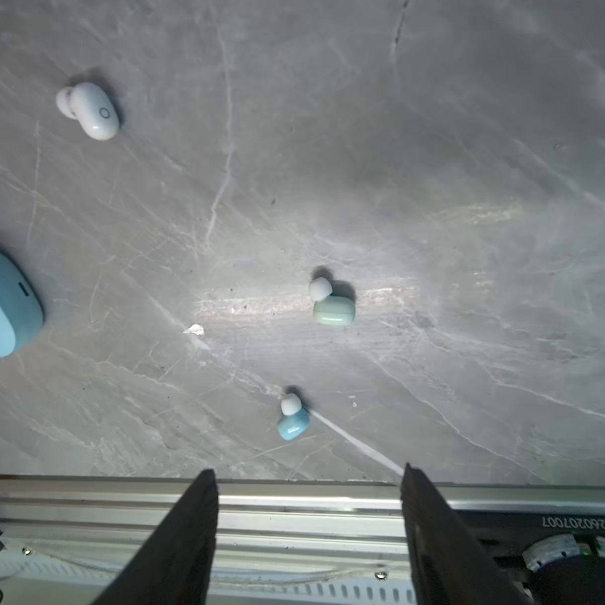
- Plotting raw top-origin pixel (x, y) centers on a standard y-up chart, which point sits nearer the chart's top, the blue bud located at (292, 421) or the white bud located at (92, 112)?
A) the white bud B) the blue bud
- B
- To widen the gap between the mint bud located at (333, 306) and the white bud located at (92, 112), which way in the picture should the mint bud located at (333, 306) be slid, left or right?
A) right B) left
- A
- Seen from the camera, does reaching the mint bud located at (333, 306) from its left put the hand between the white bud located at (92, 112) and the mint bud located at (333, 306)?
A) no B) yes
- B
